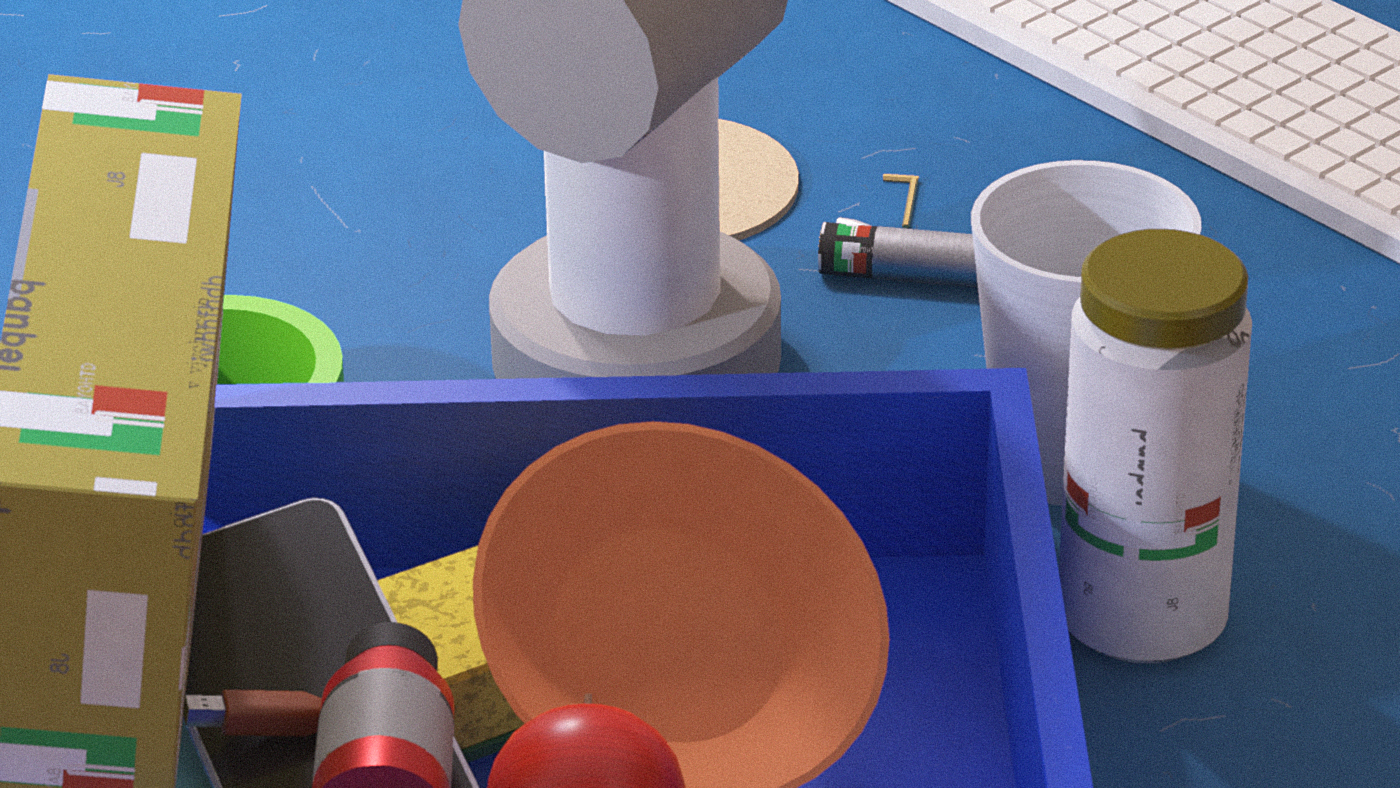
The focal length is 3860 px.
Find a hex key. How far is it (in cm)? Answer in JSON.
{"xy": [910, 196], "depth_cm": 159.6}
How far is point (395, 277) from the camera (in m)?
1.555
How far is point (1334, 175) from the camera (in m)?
1.579
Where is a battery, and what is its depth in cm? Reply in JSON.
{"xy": [897, 254], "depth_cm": 153.5}
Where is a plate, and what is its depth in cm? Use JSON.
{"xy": [685, 601], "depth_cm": 128.5}
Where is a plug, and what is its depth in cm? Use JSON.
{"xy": [255, 712], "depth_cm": 123.2}
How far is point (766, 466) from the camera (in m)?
1.299
